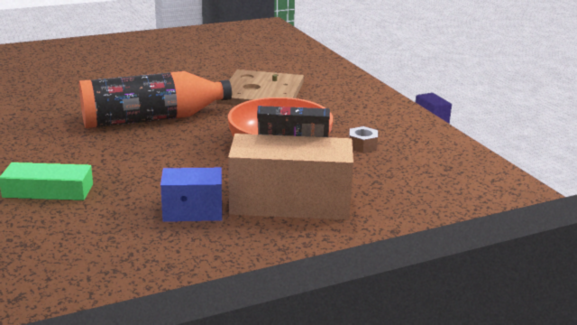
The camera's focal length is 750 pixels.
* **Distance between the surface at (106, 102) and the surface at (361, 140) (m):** 0.357
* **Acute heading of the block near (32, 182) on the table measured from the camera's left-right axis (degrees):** 1
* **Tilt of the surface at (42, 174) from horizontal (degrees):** 2
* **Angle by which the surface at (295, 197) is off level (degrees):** 90
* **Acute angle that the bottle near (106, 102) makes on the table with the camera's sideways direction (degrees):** 20
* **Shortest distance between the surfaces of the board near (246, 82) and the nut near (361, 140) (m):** 0.140
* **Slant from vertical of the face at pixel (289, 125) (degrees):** 27
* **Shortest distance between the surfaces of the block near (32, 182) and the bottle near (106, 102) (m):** 0.144
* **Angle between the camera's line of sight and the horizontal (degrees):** 26
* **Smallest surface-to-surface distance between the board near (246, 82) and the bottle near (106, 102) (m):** 0.018
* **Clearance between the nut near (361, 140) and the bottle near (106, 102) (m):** 0.194
